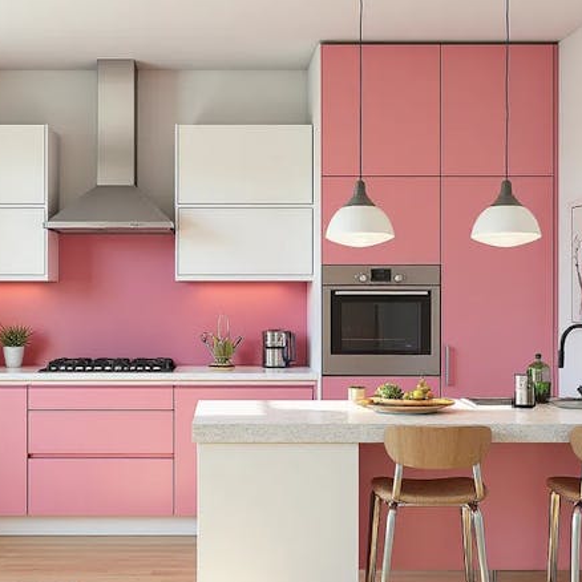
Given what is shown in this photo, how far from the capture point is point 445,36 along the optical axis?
17.2 ft

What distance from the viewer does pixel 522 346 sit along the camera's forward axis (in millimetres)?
5339

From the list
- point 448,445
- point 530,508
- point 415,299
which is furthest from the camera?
point 415,299

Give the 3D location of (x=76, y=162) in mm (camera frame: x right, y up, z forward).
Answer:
(-1330, 795, 5951)

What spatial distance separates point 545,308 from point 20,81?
3391mm

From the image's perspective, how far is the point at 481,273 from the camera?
5341 mm

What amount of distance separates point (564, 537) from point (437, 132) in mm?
2269

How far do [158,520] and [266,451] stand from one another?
85.3 inches

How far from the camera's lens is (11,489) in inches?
211

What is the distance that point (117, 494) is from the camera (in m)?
5.42

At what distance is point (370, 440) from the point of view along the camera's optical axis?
140 inches

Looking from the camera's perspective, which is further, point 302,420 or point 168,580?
point 168,580

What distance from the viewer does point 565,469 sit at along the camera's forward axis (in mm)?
4058

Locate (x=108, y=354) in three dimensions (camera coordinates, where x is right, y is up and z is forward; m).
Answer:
(-1.14, -0.39, 5.99)

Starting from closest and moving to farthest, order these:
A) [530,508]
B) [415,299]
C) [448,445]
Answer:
1. [448,445]
2. [530,508]
3. [415,299]

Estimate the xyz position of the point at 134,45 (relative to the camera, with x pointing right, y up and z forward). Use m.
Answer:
(-0.86, 1.36, 5.34)

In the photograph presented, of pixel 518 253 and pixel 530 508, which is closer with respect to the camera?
pixel 530 508

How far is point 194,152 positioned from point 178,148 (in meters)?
0.09

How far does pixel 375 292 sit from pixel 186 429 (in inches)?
51.3

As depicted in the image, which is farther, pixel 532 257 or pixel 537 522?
pixel 532 257

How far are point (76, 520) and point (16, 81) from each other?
106 inches

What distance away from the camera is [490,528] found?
4.05 meters

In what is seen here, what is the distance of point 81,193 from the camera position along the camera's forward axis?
5.96 meters
